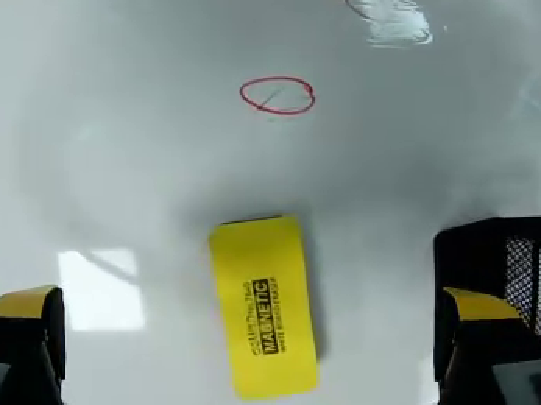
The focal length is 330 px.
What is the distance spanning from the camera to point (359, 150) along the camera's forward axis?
8.19 inches

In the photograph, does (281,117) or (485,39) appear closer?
(281,117)

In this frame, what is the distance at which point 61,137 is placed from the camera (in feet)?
0.61

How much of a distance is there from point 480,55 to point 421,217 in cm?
15.7

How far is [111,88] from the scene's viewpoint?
0.622 feet

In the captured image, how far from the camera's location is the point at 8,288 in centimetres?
17.8

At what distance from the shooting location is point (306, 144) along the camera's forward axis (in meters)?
0.20

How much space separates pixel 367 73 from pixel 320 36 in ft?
0.14

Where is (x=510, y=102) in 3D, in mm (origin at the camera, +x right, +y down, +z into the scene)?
(218, -79, 227)

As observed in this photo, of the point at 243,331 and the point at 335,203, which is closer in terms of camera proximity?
the point at 243,331

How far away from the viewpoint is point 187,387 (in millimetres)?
192

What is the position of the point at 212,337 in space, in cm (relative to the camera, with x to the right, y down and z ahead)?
(-3.5, 8.7, 19.5)

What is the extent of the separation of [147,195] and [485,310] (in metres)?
0.18

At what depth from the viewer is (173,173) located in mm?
194

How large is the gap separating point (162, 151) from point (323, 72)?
118 millimetres

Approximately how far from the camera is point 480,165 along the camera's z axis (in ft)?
0.72

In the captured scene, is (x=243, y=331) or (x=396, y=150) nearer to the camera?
(x=243, y=331)

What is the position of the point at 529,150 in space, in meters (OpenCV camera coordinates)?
(0.237, -0.036, 0.229)

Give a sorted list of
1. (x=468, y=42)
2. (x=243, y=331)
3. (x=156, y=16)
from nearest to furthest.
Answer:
(x=243, y=331)
(x=156, y=16)
(x=468, y=42)

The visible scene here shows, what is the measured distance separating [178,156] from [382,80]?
0.489ft

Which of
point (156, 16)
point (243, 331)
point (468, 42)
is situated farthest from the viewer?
point (468, 42)

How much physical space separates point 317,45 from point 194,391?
0.25 m

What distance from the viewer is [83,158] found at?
0.614 ft
